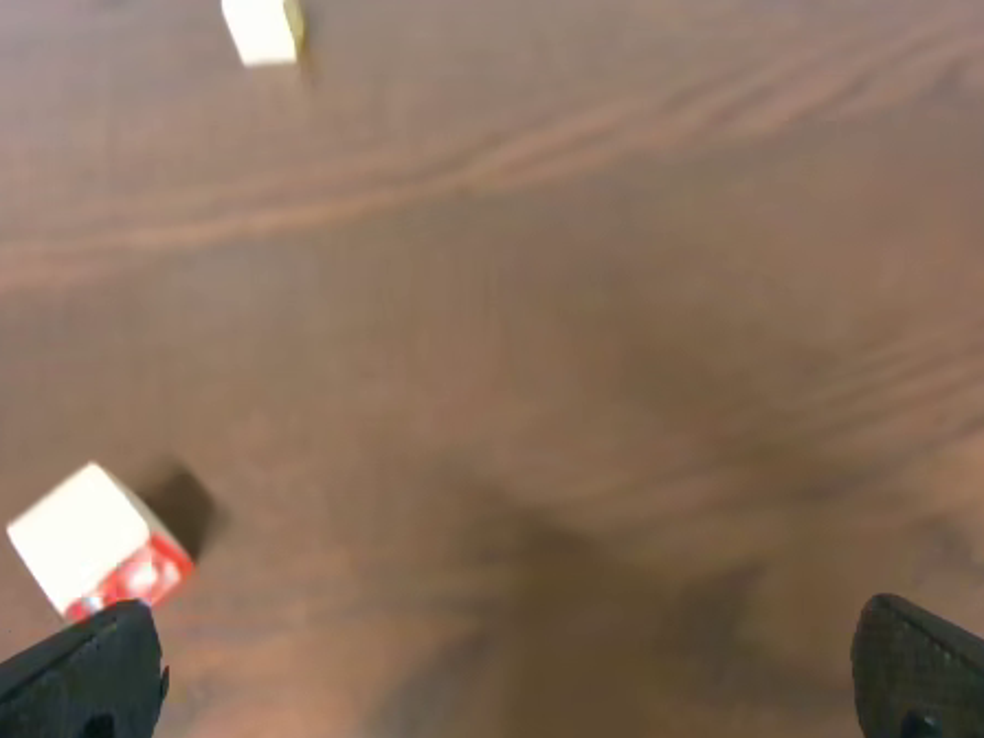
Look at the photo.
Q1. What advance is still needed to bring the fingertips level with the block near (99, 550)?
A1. 88 millimeters

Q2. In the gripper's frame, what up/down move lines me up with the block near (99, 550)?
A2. Down by 50 millimeters

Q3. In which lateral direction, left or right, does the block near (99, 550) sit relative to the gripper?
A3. Left

